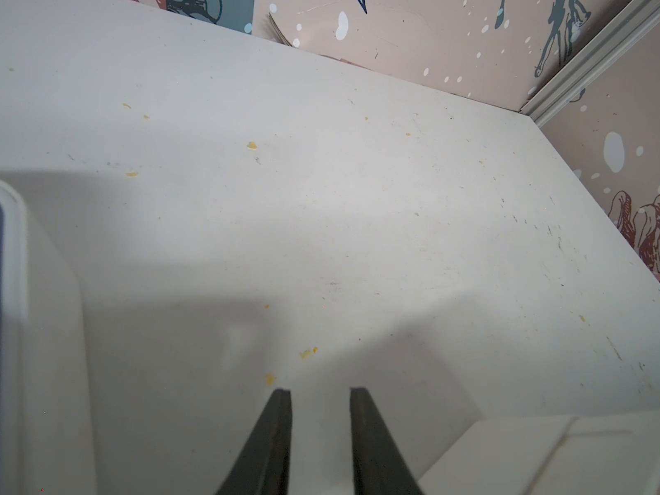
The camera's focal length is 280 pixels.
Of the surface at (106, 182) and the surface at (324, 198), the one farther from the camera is the surface at (324, 198).
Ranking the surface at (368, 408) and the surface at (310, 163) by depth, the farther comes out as the surface at (310, 163).
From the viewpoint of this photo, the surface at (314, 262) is 8 inches away.
